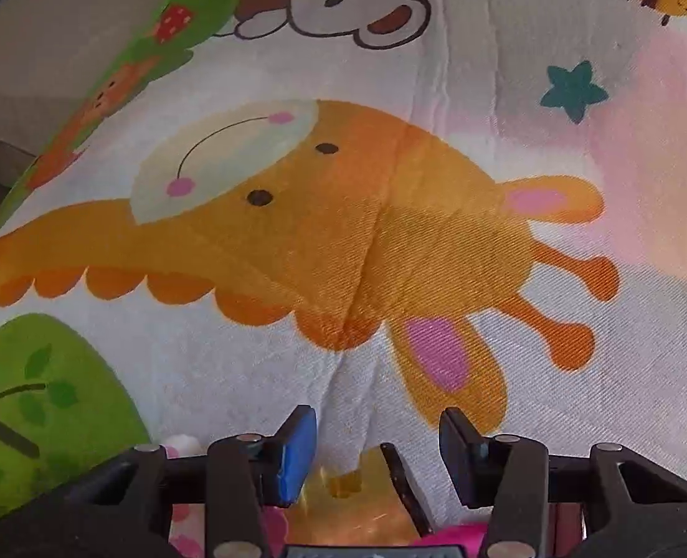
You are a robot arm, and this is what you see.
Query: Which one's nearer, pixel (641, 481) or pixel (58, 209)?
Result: Pixel (641, 481)
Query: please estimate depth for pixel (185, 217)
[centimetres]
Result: 25.7 cm
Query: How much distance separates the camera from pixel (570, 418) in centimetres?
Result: 18.1 cm
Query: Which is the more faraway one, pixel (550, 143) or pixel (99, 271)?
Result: Pixel (550, 143)
